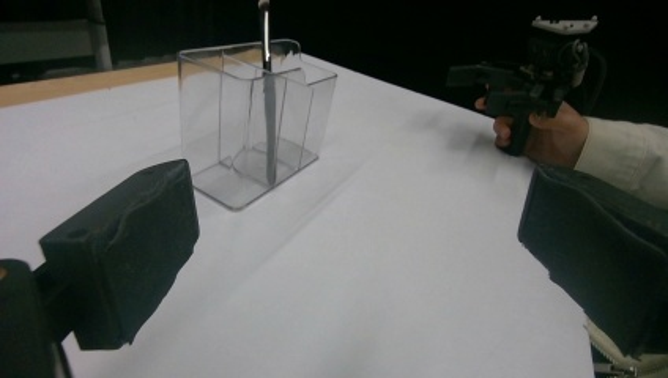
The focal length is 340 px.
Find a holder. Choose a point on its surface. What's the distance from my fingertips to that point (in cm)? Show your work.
Where the fingertips would meet: at (349, 174), depth ≈ 10.8 cm
Holder: at (254, 118), depth ≈ 22.5 cm
Forward = object depth − fingertip depth = 22.5 − 10.8 = 11.7 cm
Right of the fingertips ≈ -5.7 cm
Down from the fingertips ≈ -4.2 cm
Straight-line distance = √(forward² + right² + down²) = √(11.7² + (-5.7)² + (-4.2)²) = 13.7 cm
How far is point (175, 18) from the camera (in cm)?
240.7
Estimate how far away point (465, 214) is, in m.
0.322
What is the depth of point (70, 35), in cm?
147.0
